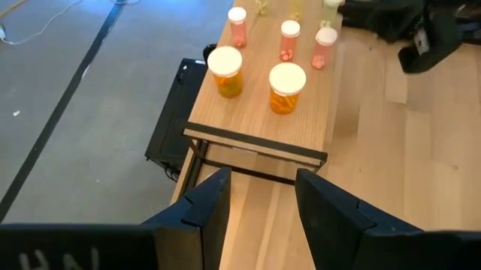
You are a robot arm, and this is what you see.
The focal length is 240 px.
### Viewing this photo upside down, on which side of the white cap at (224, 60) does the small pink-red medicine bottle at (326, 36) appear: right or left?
Left.

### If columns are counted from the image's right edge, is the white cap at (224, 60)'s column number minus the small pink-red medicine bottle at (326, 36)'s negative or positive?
Positive.

